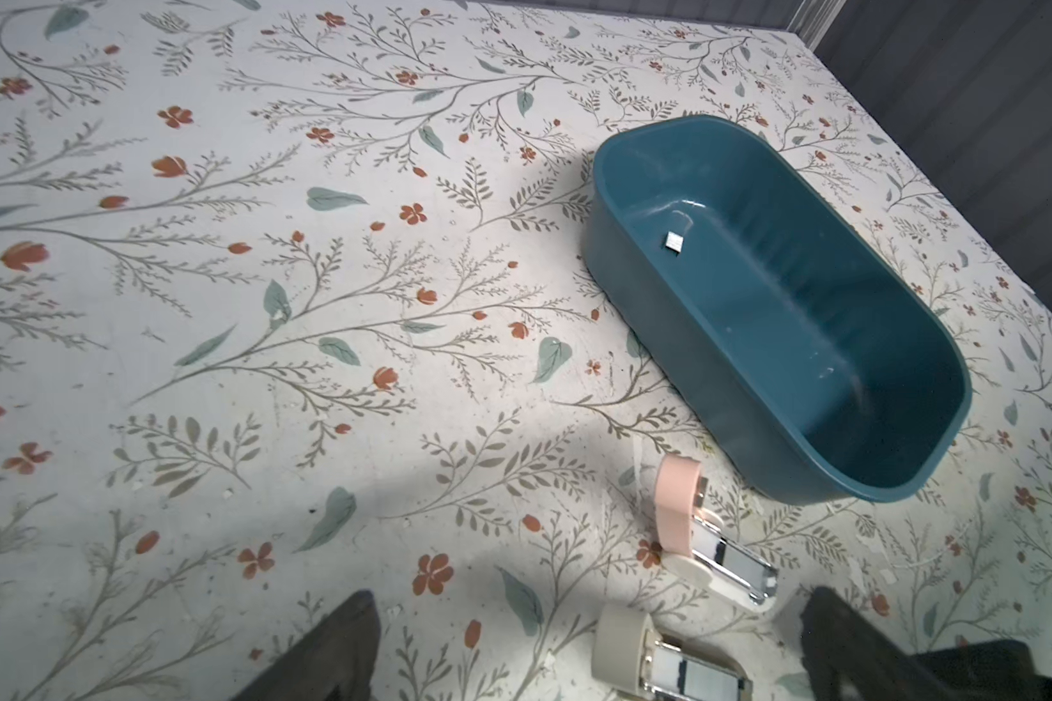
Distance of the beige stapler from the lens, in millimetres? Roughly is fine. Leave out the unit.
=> 183
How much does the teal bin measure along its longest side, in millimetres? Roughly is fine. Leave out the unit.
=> 244
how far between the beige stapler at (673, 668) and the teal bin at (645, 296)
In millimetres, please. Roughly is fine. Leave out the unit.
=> 170
